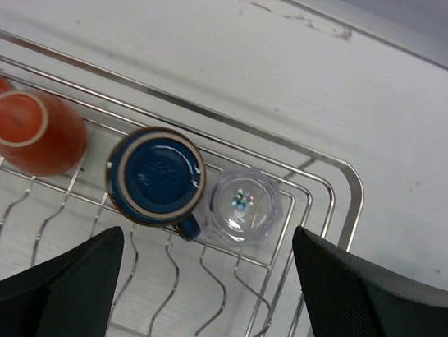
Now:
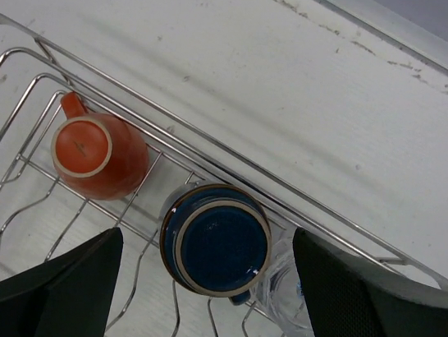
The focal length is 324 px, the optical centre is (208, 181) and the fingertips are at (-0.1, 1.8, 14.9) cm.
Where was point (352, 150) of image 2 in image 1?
[268, 96]
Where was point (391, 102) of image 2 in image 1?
[293, 49]
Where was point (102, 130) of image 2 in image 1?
[34, 100]
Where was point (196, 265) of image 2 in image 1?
[141, 194]
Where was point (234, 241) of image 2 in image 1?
[171, 168]
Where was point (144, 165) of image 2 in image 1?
[82, 135]
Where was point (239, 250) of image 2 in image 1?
[176, 175]
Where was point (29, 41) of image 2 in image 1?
out of view
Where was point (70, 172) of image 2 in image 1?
[8, 142]
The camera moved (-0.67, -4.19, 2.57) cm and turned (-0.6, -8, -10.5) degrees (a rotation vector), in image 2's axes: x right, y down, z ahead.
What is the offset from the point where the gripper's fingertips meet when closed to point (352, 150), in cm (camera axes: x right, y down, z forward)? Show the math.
Match in image 1: (268, 96)
Lens distortion: small
Corrected for the turn = (268, 96) rotated by (0.6, 8, 10.5) degrees = (332, 106)
Shift in y = 106 - 150 = -44 px
Pixels from centre = 106 - 181 = -75 px
Depth = (focal length * move down - pixels from centre * move ahead) / shift = (324 * (-4.19) - (-75) * 2.57) / (-44) = (-1357.56 - (-192.75)) / (-44) = -1164.81 / (-44) = 26.5 cm
Right of the camera = (x - centre x) * depth / focal length = (352 - 208) * 26.5 / 324 = 11.8 cm
Down from the camera = (y - centre y) * depth / focal length = (150 - 181) * 26.5 / 324 = -2.5 cm
Offset = (right, down, depth) - fingertips = (11.8, -2.5, 26.5) - (-0.1, 1.8, 14.9) = (11.9, -4.3, 11.6) cm
Between the fingers? no
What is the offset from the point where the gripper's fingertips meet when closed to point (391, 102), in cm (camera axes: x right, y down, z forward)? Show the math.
Match in image 1: (293, 49)
Lens distortion: small
Corrected for the turn = (293, 49) rotated by (0.6, 8, 10.5) degrees = (369, 61)
Shift in y = 61 - 102 = -41 px
Pixels from centre = 61 - 181 = -120 px
Depth = (focal length * move down - pixels from centre * move ahead) / shift = (324 * (-4.19) - (-120) * 2.57) / (-41) = (-1357.56 - (-308.4)) / (-41) = -1049.16 / (-41) = 25.6 cm
Right of the camera ~ 14.7 cm
Down from the camera ~ -6.4 cm
Offset = (right, down, depth) - fingertips = (14.7, -6.4, 25.6) - (-0.1, 1.8, 14.9) = (14.8, -8.2, 10.7) cm
Between the fingers? no
